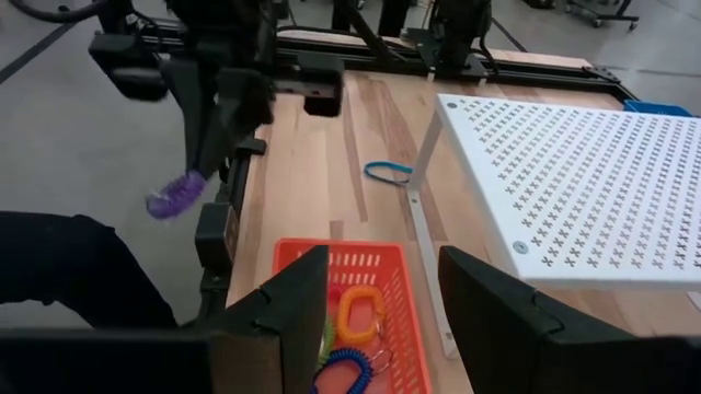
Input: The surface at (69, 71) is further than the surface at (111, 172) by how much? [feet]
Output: 1.7 ft
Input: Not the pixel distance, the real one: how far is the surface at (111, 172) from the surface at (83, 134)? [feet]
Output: 1.1 ft
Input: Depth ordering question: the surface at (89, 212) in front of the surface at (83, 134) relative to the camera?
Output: Yep
